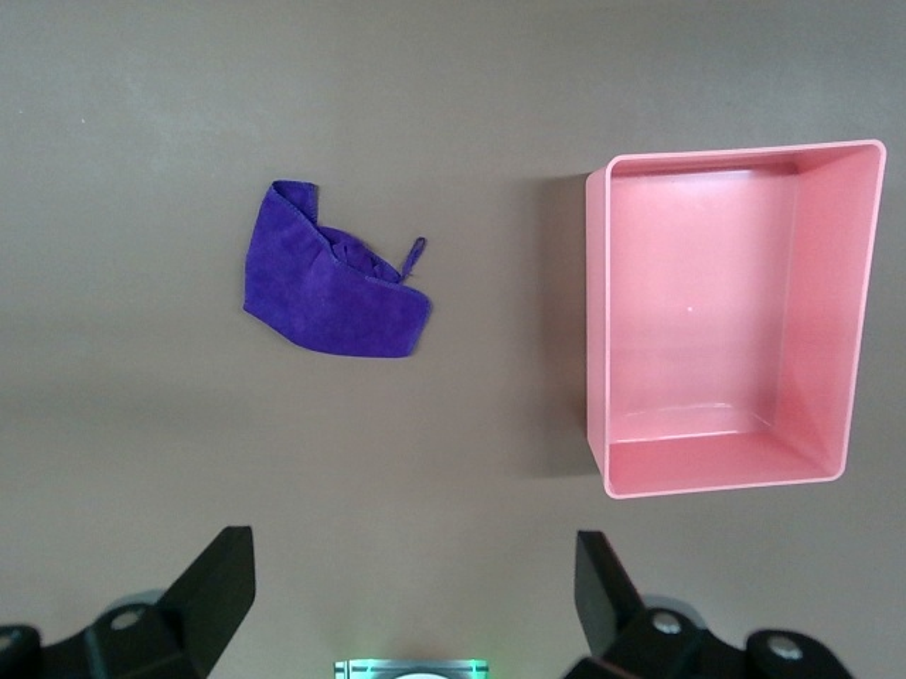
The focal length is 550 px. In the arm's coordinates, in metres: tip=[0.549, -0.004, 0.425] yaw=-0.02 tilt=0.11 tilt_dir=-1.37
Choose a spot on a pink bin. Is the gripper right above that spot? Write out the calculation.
Pink bin: at (598, 313)
Where the gripper would land: (431, 307)
Error right in the picture ≈ 0.160 m
Error up in the picture ≈ 0.002 m
Picture right, in the arm's axes = (cos(yaw), sin(yaw)) = (cos(-0.02), sin(-0.02)) = (1.000, -0.020)
Picture up, in the arm's axes = (-sin(yaw), cos(yaw)) = (0.020, 1.000)
Move = error right * picture right + error up * picture up = 0.160 * (1.000, -0.020) + 0.002 * (0.020, 1.000) = (0.160, -0.001) m
New position = tip + move = (0.549, -0.004) + (0.160, -0.001) = (0.709, -0.005) m
Distance to move = sqrt(0.160^2 + (-0.001)^2) = 0.160 m
Lined up (within 0.02 m)? 0.160 >= 0.02, so no
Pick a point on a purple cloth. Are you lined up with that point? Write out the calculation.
Purple cloth: at (333, 290)
Where the gripper would land: (431, 307)
Error right in the picture ≈ -0.098 m
Error up in the picture ≈ 0.024 m
Picture right, in the arm's axes = (cos(yaw), sin(yaw)) = (cos(-0.02), sin(-0.02)) = (1.000, -0.020)
Picture up, in the arm's axes = (-sin(yaw), cos(yaw)) = (0.020, 1.000)
Move = error right * picture right + error up * picture up = -0.098 * (1.000, -0.020) + 0.024 * (0.020, 1.000) = (-0.098, 0.026) m
New position = tip + move = (0.549, -0.004) + (-0.098, 0.026) = (0.451, 0.022) m
Distance to move = sqrt((-0.098)^2 + 0.026^2) = 0.101 m
Lined up (within 0.02 m)? 0.101 >= 0.02, so no
